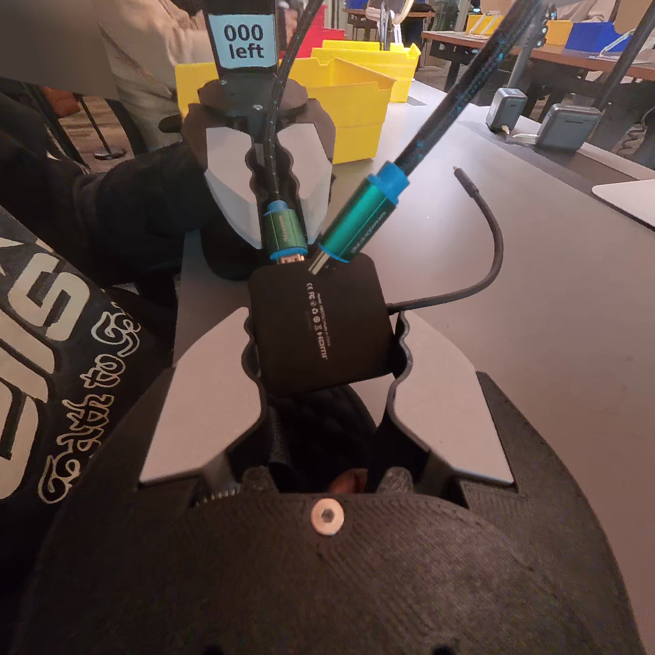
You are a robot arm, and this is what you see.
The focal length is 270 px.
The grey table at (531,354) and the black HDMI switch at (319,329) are 19.9 centimetres apart.
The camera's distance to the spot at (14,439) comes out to 16.7 centimetres.
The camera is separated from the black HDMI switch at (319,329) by 12.0 centimetres.
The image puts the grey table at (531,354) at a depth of 22.3 centimetres.
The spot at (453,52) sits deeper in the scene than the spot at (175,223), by 194.8 centimetres.
